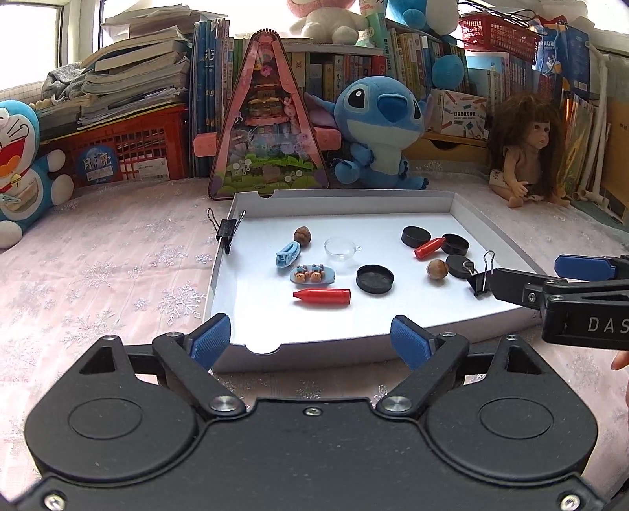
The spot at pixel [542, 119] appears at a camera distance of 39.6 centimeters.
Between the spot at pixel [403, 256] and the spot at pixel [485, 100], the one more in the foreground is the spot at pixel [403, 256].
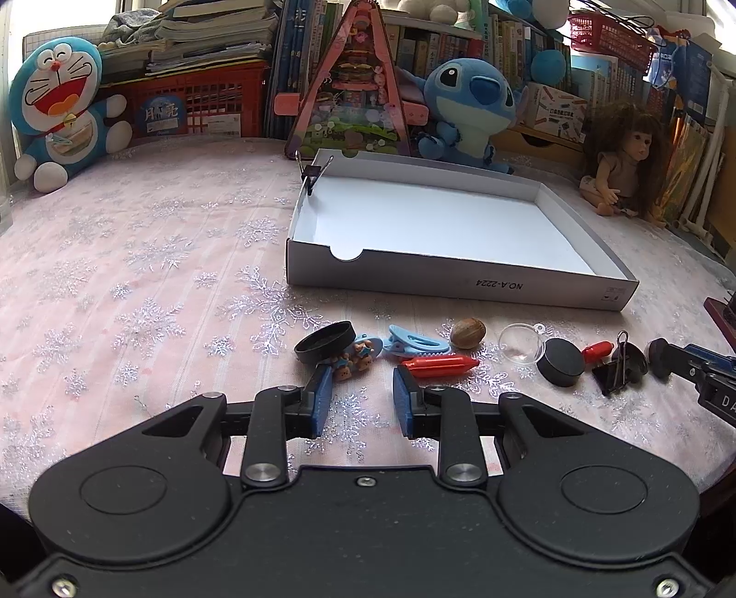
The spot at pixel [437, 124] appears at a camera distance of 46.9 centimeters.
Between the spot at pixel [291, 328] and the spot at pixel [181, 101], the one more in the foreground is the spot at pixel [291, 328].
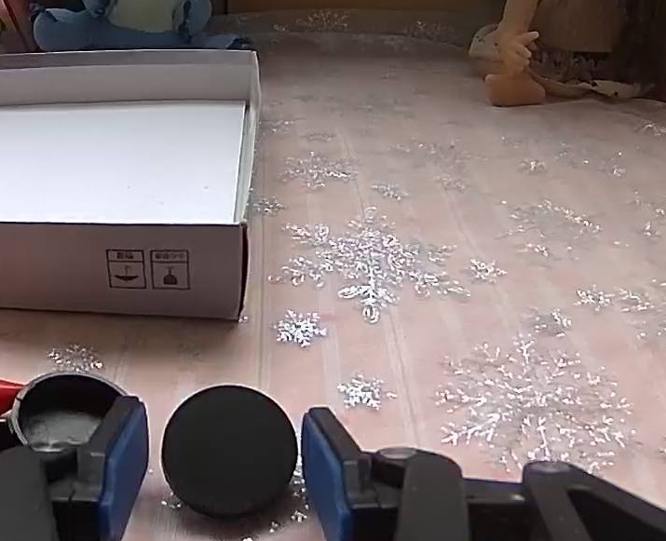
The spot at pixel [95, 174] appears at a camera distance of 31.0 centimeters.
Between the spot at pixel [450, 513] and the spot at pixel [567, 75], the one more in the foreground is the spot at pixel [450, 513].
